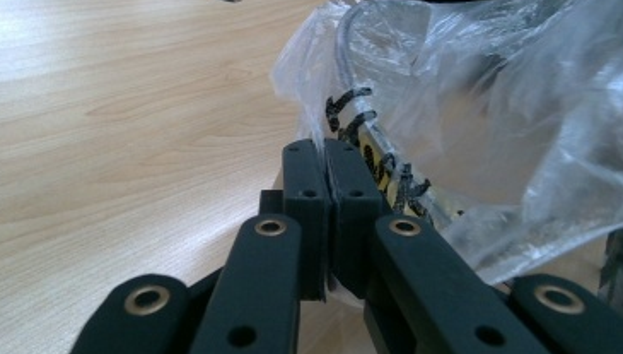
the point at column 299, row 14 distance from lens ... 0.48 metres.
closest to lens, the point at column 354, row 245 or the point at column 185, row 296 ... The point at column 185, row 296.
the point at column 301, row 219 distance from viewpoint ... 0.09 metres.
